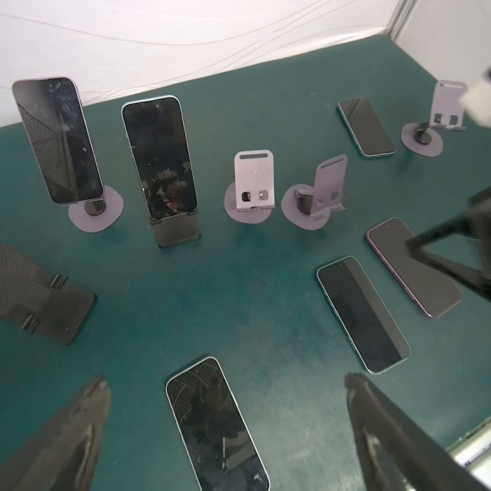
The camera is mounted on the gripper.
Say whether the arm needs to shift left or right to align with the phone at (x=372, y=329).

right

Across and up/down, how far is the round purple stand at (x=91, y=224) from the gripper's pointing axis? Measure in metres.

Move 0.212 metres left and 0.094 metres down.

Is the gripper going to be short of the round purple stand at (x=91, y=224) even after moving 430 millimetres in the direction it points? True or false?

false

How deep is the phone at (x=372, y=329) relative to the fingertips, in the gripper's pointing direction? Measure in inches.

I'd say 8.9 inches.

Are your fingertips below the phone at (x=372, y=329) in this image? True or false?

True.

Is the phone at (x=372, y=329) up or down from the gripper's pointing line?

It's down in the gripper's frame.

